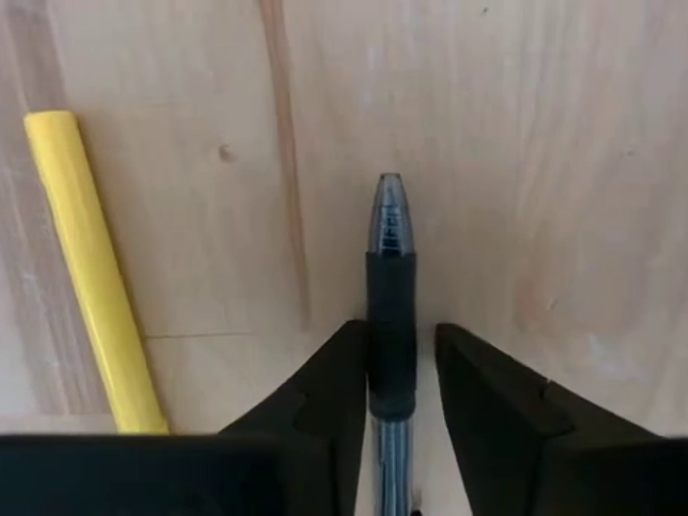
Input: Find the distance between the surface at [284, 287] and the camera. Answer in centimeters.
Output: 10 cm
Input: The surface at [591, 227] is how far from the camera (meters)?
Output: 0.09 m
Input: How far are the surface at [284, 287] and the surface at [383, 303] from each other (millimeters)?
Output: 21 mm
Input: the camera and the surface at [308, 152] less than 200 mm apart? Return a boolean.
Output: true
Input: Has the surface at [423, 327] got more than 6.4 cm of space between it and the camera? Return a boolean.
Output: true
